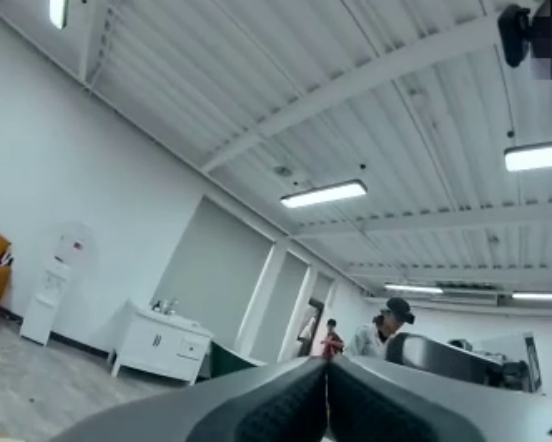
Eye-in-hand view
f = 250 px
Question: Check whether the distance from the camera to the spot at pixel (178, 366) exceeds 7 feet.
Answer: Yes.

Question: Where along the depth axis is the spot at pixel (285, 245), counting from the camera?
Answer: Depth: 15.0 feet.

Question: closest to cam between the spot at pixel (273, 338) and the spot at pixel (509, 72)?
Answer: Should be the spot at pixel (509, 72).

